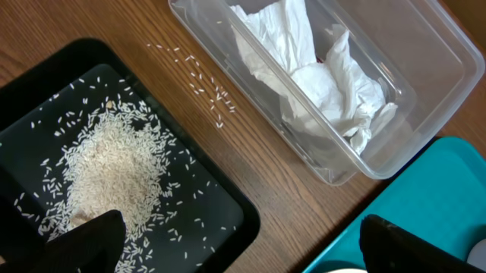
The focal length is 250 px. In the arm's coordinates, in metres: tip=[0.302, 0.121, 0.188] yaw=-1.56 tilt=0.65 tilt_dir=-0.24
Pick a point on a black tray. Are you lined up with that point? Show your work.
Black tray: pixel (30, 98)
Spot straight below the gripper: (210, 194)
Offset right in the picture ≈ -0.198 m
Offset up in the picture ≈ 0.102 m
Picture right, in the arm's axes = (cos(yaw), sin(yaw)) = (cos(-1.56), sin(-1.56)) = (0.011, -1.000)
Picture up, in the arm's axes = (-sin(yaw), cos(yaw)) = (1.000, 0.011)
Move = offset right × picture right + offset up × picture up = -0.198 × (0.011, -1.000) + 0.102 × (1.000, 0.011) = (0.100, 0.199) m
Target = tip + move = (0.302, 0.121) + (0.100, 0.199) = (0.402, 0.320) m
Distance to move = √(0.100² + 0.199²) = 0.223 m
Lined up (within 0.02 m)? 0.223 ≥ 0.02, so no
